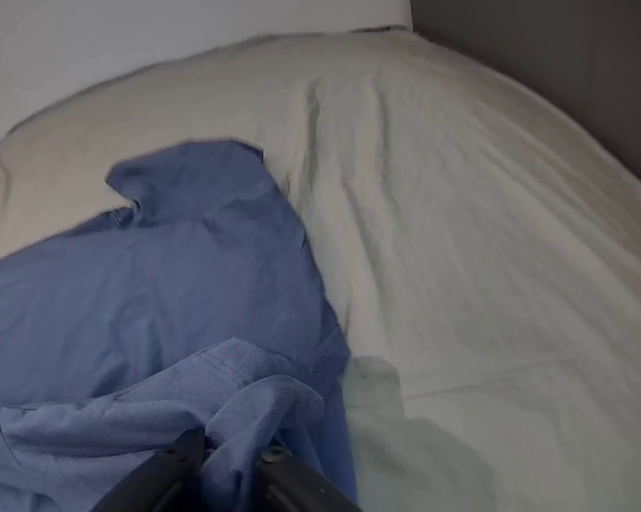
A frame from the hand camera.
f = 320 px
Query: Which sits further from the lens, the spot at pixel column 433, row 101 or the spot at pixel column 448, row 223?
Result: The spot at pixel column 433, row 101.
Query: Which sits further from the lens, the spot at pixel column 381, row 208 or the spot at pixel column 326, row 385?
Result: The spot at pixel column 381, row 208.
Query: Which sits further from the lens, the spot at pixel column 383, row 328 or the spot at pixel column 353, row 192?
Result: The spot at pixel column 353, row 192.
